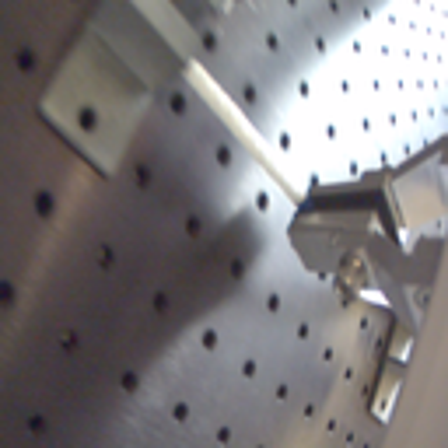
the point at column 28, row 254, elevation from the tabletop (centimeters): 0
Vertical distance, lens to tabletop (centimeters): 12
